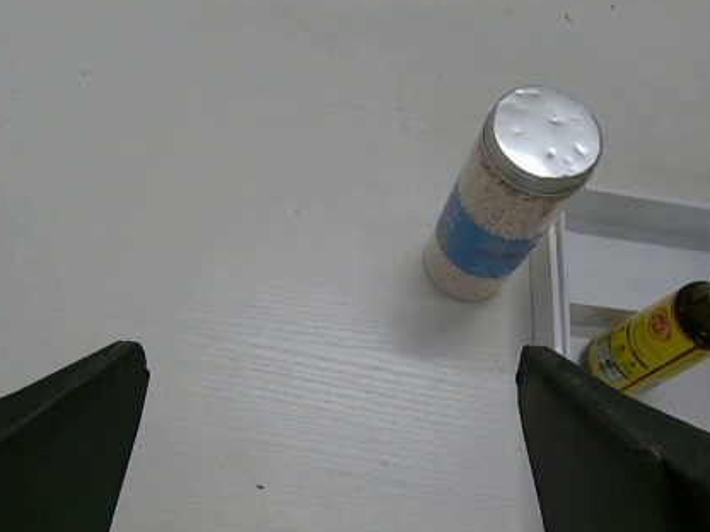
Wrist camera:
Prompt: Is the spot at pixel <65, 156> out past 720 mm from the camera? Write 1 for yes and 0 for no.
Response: 0

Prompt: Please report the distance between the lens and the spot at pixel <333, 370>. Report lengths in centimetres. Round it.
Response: 41 cm

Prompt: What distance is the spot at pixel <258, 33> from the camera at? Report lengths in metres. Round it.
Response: 0.53 m

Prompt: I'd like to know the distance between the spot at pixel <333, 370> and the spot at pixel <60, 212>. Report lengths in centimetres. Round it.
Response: 21 cm

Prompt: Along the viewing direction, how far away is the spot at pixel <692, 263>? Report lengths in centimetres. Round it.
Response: 48 cm

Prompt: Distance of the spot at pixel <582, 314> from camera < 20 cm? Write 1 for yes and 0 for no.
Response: 0

